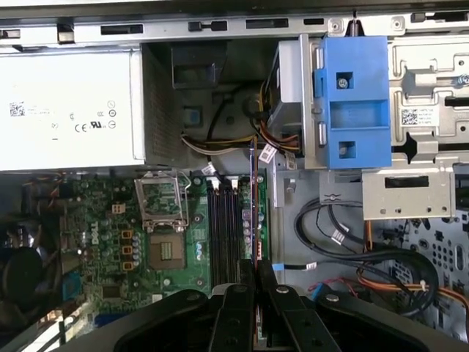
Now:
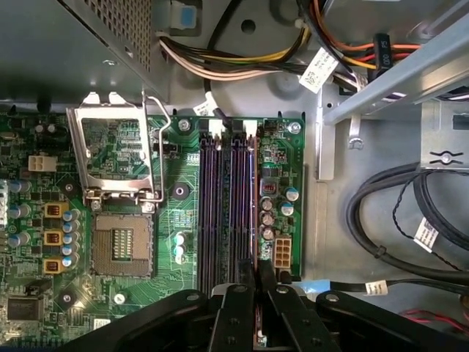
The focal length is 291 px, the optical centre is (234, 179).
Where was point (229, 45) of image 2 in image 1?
[220, 131]
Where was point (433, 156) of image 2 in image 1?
[326, 197]
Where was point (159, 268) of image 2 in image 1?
[188, 263]
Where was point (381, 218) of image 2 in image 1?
[314, 226]
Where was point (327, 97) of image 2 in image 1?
[277, 158]
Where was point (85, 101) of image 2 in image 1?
[145, 176]
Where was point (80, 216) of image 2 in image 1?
[141, 236]
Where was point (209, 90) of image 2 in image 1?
[210, 160]
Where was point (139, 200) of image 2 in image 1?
[175, 225]
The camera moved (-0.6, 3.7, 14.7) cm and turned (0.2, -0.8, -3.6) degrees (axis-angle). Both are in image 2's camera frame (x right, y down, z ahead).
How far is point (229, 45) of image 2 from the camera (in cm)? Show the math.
Same point in image 1: (220, 131)
Lens distortion: small
Without the rotation = (220, 131) rotated by (-0.2, 0.8, 3.6) degrees = (227, 131)
Shift in y = 131 - 45 = 86 px
Pixels from centre = 131 - 179 = -48 px
Depth = (focal length * move down - pixels from centre * move ahead) / shift = (291 * 3.7 - (-48) * 14.7) / 86 = (1076.7 - (-705.6)) / 86 = 1782.3 / 86 = 20.7 cm
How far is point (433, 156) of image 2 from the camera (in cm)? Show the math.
Same point in image 1: (326, 197)
Lens distortion: small
Without the rotation = (326, 197) rotated by (-0.2, 0.8, 3.6) degrees = (329, 204)
Shift in x = 329 - 433 = -104 px
Pixels from centre = 329 - 234 = 95 px
Depth = (focal length * move right - pixels from centre * move ahead) / shift = (291 * (-0.6) - 95 * 14.7) / (-104) = (-174.6 - 1396.5) / (-104) = -1571.1 / (-104) = 15.1 cm
